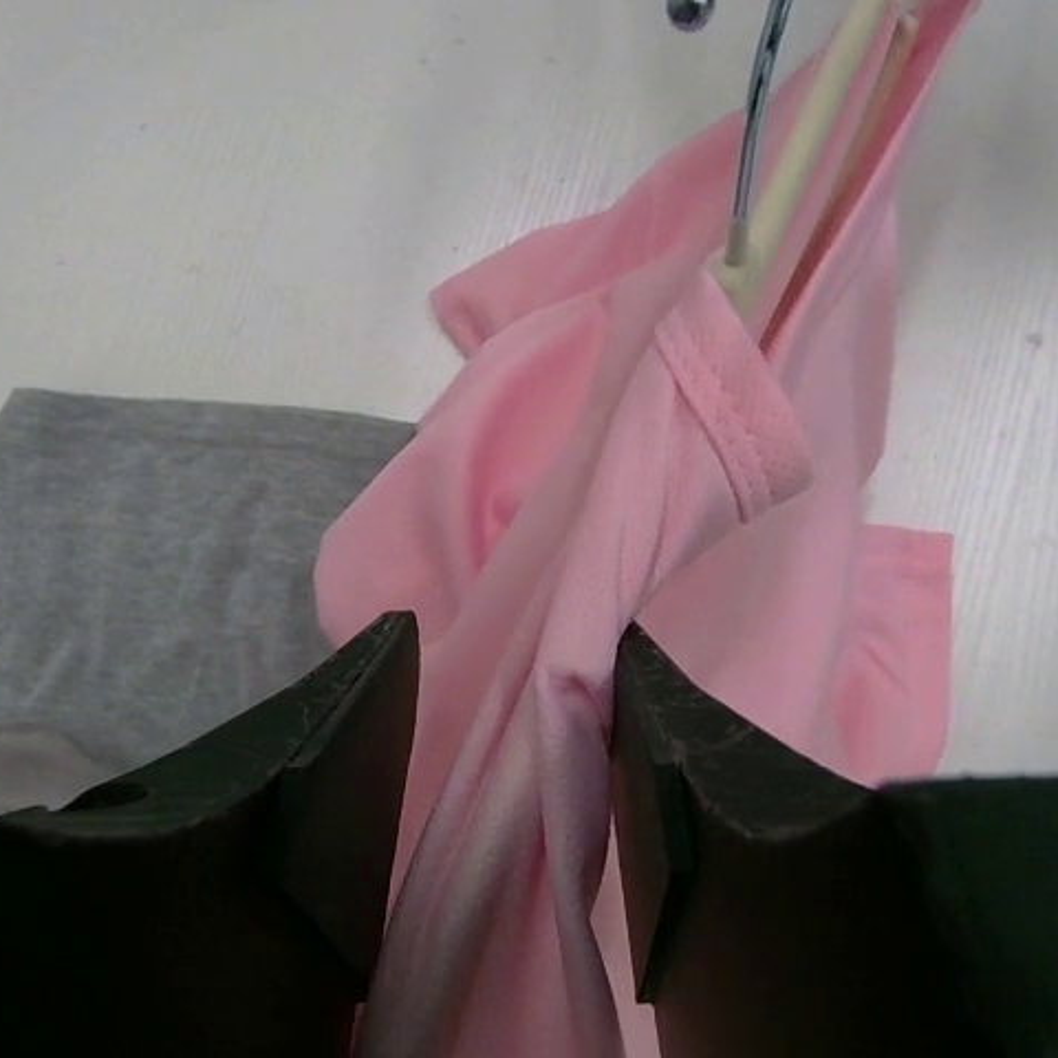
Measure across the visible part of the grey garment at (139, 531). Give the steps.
Physical size: about 16.1 cm
Endpoints: (103, 763), (160, 402)
Apparent size = sqrt((160 - 103)^2 + (763 - 402)^2) = 365 px
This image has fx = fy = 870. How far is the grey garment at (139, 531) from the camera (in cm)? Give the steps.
Distance from the camera = focal length * physical size / apparent size = 870 * 16.1 / 365 = 38.4 cm
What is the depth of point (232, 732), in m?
0.094
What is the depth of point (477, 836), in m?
0.114
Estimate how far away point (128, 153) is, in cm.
40.8
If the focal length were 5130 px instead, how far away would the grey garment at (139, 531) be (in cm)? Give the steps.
Distance from the camera = focal length * physical size / apparent size = 5130 * 16.1 / 365 = 226.3 cm
